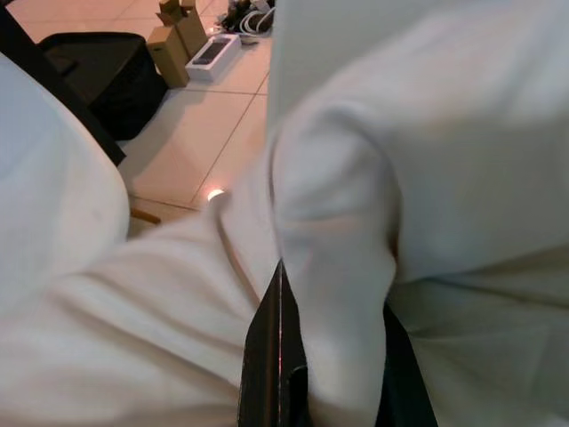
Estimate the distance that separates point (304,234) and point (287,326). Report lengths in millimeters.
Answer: 17
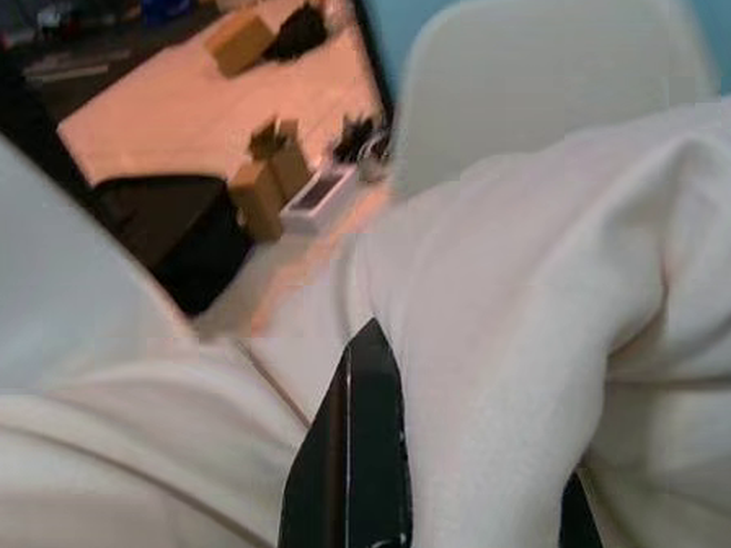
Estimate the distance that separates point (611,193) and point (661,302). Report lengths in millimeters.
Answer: 14
